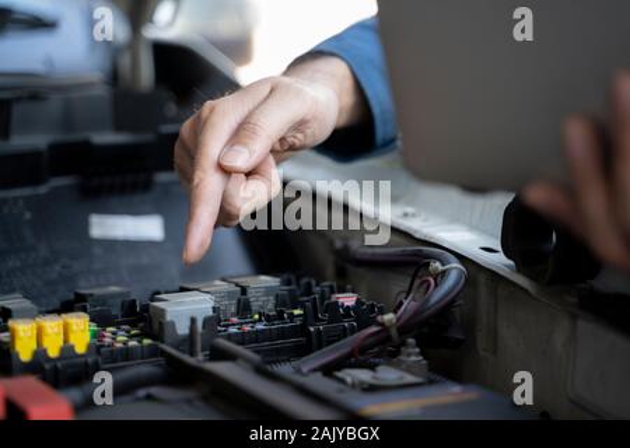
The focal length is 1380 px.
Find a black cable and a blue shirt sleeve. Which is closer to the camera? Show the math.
Black cable: pixel (409, 311), depth ≈ 73.1 cm
Blue shirt sleeve: pixel (371, 86), depth ≈ 95.2 cm
Comparison: 73.1 < 95.2
Answer: black cable
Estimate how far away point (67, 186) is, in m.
0.980
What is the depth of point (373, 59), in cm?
97.0
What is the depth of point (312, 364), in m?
0.704
